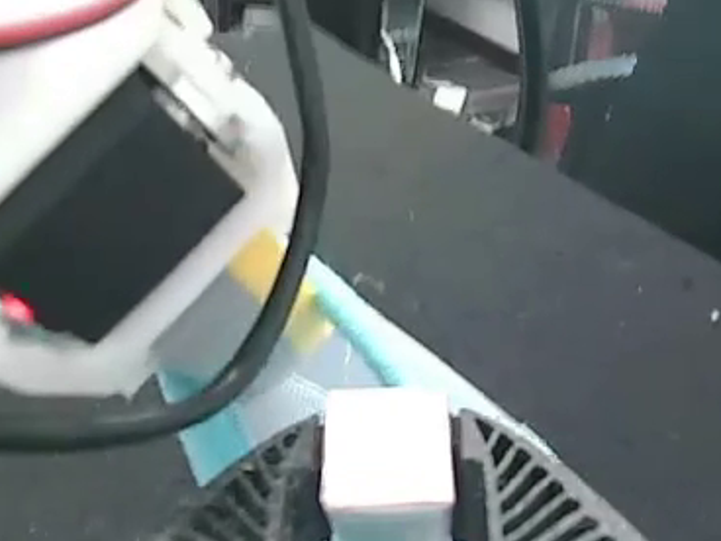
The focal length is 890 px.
How far away does the eraser at (388, 514) sit from the point where this was shot, in cm? Roughly is fine. Just the number.
12

How far away does the point at (655, 367) sit from the point where this was shot, in cm? Roughly is fine. Just the number.
40

How far away does the point at (351, 483) sit from the point where this was shot, in cm? Roughly is fine. Just the number.
12

How far away does the point at (528, 116) sit from the point where this was shot, in cm? Roughly is fine. Just the number.
85

How far away does the point at (412, 8) sit from the point where this was shot, in cm? Roughly is fine. Just the number.
218

How far away does the point at (451, 163) sit from the point where this was shot, in cm? Roughly is fine. Just the number.
53

what depth is the point at (671, 342) at
Use cm. Roughly is fine. Just the number.
41

How far from the camera would you say the point at (604, 293) is, in cm? Roughly is fine. Just the number.
44

